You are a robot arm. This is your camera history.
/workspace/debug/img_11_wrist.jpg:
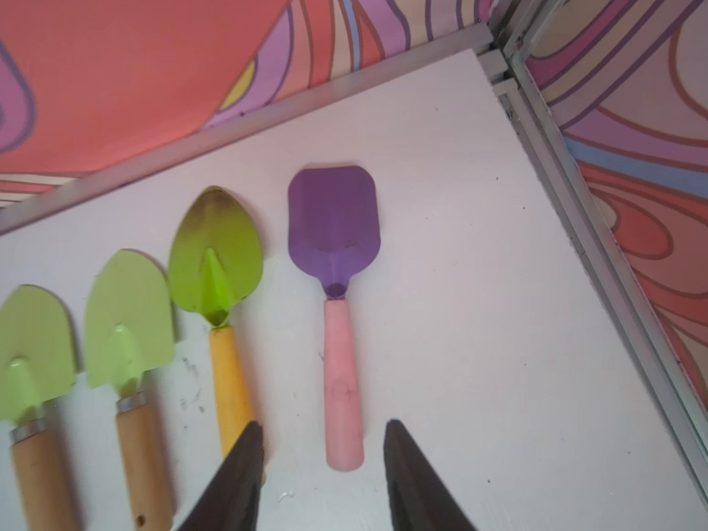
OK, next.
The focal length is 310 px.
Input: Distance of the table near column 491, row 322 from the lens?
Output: 9.4 in
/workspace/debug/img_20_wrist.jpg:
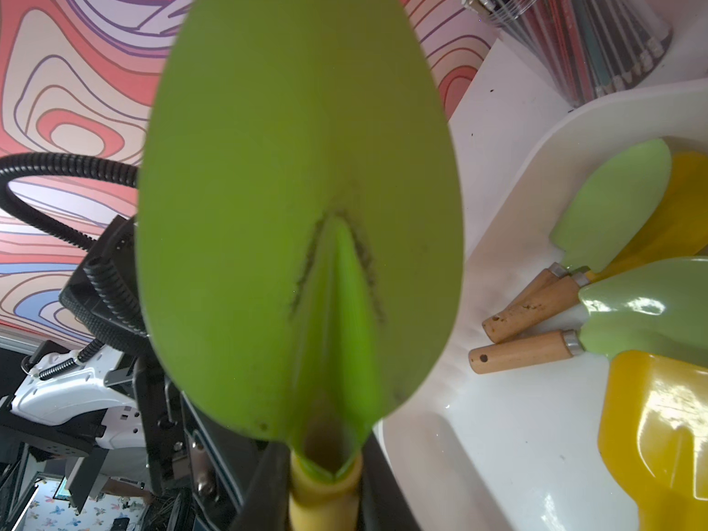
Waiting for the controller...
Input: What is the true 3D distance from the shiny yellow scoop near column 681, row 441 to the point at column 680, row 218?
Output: 5.5 in
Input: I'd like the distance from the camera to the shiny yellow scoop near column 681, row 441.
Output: 7.7 in
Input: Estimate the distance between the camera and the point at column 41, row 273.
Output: 21.0 in
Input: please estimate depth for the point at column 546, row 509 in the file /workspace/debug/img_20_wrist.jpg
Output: 9.9 in
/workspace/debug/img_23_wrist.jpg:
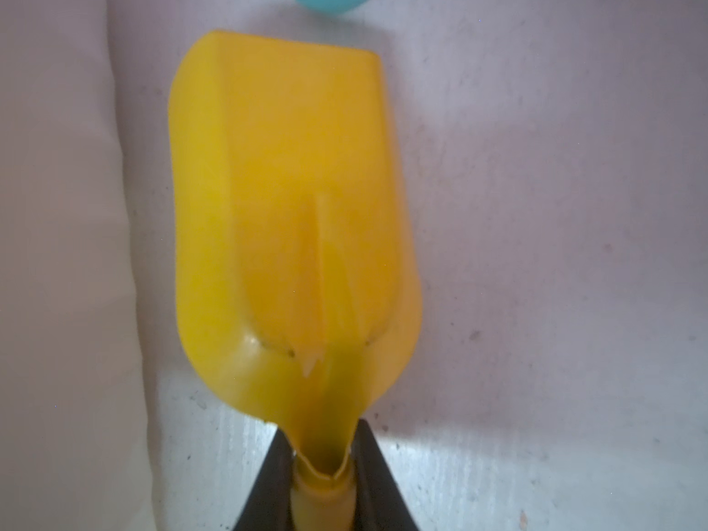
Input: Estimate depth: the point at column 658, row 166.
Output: 3.9 in
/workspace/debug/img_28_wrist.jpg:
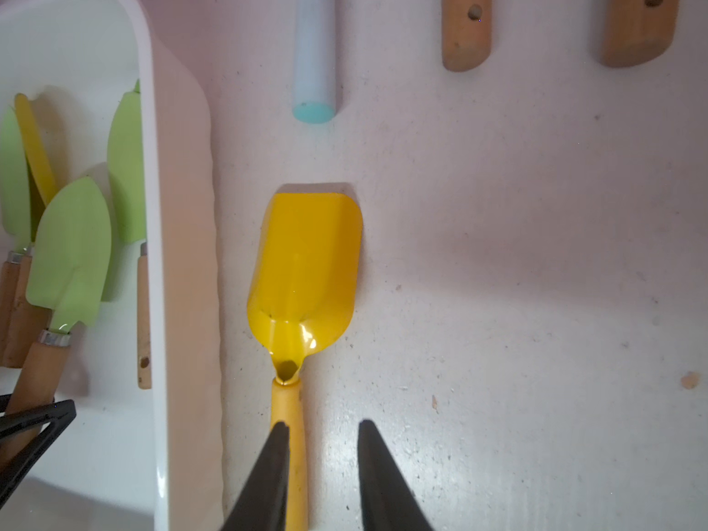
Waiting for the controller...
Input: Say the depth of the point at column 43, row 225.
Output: 8.3 in
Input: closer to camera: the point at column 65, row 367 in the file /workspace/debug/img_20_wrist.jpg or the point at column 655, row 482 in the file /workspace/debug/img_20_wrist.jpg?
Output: the point at column 655, row 482 in the file /workspace/debug/img_20_wrist.jpg
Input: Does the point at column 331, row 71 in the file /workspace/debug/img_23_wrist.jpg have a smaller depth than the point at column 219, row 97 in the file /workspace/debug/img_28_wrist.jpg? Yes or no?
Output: yes
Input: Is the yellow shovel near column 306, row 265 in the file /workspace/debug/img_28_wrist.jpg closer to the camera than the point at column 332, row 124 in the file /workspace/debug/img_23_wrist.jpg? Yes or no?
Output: no
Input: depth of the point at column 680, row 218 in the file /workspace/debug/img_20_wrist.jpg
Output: 9.6 in
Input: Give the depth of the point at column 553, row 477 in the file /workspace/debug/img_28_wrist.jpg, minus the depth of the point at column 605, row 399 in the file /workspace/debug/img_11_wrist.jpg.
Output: -2.6 in
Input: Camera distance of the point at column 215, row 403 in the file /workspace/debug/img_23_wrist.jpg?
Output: 4.4 in
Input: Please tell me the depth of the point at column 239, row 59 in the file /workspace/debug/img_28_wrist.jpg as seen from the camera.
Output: 8.0 in
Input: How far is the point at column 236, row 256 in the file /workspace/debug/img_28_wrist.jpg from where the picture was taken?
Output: 7.9 in
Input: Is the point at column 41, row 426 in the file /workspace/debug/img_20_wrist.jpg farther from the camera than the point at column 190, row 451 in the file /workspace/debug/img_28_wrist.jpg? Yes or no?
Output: yes
